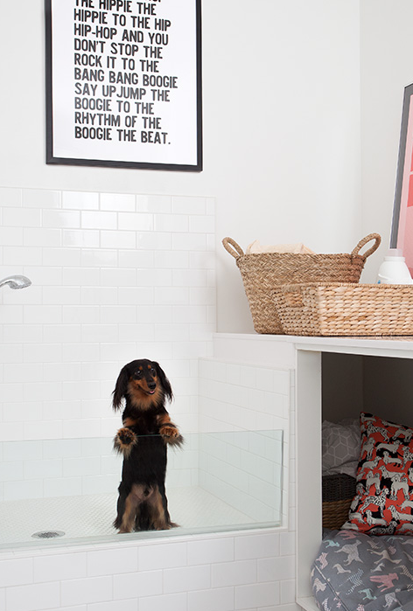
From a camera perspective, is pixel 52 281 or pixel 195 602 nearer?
pixel 195 602

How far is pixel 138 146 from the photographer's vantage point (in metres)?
2.92

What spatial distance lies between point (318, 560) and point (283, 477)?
26cm

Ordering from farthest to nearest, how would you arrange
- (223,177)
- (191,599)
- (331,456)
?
(223,177) > (331,456) > (191,599)

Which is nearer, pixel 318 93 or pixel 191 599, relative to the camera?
pixel 191 599

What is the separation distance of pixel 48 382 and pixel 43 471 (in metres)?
0.78

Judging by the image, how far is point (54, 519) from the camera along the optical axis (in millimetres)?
2055

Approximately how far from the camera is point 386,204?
300 centimetres

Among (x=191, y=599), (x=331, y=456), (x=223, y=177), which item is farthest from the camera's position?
(x=223, y=177)

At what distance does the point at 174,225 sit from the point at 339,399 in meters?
0.99

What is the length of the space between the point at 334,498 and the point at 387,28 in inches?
72.3

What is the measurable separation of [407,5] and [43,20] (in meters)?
1.35

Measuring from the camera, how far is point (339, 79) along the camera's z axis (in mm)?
3192

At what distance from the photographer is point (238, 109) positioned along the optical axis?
306 centimetres

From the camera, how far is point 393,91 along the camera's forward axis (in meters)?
2.94

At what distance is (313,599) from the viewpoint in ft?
7.39

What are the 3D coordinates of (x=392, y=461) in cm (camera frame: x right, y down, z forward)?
(59, 50, 238)

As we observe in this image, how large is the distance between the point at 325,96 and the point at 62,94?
3.56 ft

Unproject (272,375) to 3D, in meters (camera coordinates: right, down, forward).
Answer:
(0.21, 0.22, 2.37)

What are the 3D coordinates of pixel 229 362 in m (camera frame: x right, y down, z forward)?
(0.08, 0.20, 2.65)

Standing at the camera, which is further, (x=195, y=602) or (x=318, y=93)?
(x=318, y=93)

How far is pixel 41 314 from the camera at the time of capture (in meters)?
2.79

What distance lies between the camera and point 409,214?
2.69 metres
